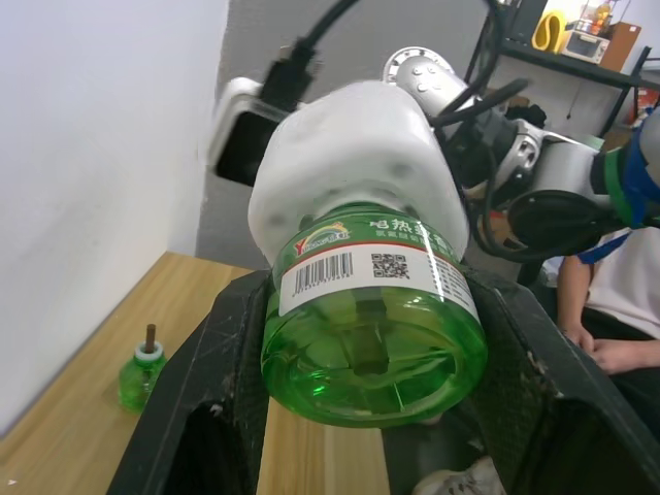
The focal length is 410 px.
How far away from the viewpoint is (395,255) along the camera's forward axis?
69 mm

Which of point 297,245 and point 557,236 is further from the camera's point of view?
point 557,236

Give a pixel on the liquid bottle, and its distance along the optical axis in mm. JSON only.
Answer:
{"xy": [373, 330], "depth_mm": 66}

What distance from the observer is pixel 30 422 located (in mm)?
309

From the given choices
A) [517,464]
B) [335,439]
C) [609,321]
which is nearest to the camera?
[517,464]

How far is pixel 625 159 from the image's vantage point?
0.234 m

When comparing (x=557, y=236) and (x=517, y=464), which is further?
(x=557, y=236)

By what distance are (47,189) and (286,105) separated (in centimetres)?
22.1

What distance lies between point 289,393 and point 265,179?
52mm

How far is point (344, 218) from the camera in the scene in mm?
79

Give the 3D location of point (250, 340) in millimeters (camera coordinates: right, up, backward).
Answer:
(-13, -16, -68)

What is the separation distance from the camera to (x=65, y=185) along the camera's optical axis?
1.025ft

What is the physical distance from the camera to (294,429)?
1.162 feet

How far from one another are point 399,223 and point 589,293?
1072 mm

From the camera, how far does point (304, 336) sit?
0.218 ft

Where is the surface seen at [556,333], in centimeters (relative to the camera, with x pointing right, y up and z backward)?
(3.6, -1.4, -6.4)

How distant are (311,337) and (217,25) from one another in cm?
61.7

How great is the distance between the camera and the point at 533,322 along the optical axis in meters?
0.067
